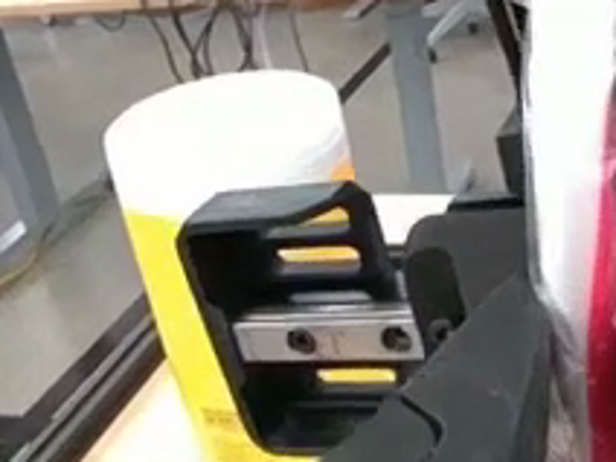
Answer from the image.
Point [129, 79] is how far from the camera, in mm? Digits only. 4034
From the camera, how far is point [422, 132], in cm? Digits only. 246.3
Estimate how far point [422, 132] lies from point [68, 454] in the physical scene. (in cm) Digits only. 196.5
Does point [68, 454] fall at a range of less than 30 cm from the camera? no
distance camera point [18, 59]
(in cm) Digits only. 456.8
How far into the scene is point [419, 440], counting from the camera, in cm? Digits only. 6.9
